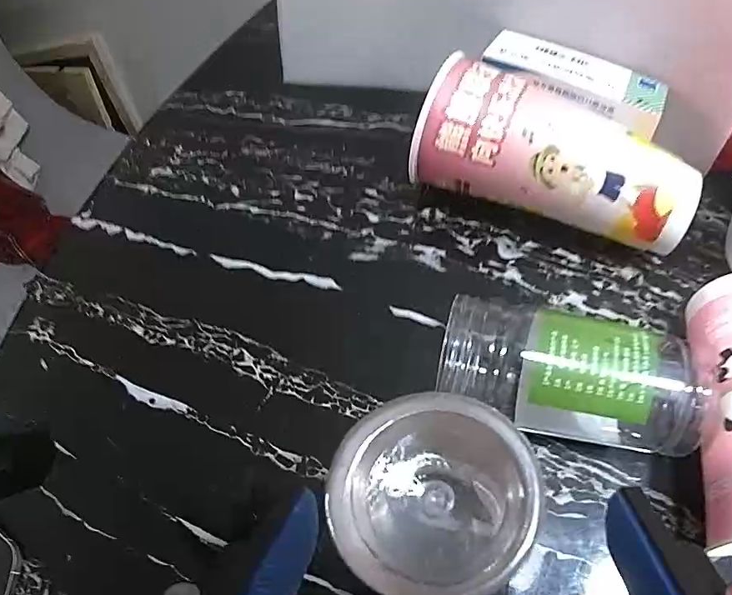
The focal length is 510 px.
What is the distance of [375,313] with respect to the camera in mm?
293

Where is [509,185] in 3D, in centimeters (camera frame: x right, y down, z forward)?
(7.9, -6.5, 27.7)

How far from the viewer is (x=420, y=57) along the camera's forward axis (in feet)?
1.18

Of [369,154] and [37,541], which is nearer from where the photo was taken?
[37,541]

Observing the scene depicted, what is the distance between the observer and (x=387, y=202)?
33.4 centimetres

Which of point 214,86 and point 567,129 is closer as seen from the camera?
point 567,129

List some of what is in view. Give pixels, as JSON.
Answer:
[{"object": "brown-labelled clear cup", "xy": [433, 500]}]

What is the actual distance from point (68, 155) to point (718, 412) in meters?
0.99

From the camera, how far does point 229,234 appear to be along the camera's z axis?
33.7cm

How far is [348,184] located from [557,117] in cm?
14.7

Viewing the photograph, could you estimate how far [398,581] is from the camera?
0.376 ft

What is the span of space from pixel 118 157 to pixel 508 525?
1.394ft

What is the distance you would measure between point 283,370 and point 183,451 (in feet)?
0.24

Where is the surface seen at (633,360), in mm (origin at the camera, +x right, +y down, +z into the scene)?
(115, 26, 199)

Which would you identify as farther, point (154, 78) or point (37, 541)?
point (154, 78)

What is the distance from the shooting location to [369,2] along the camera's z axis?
33.3 centimetres

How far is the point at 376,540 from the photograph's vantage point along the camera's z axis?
12.0cm

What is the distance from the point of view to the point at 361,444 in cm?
13.4
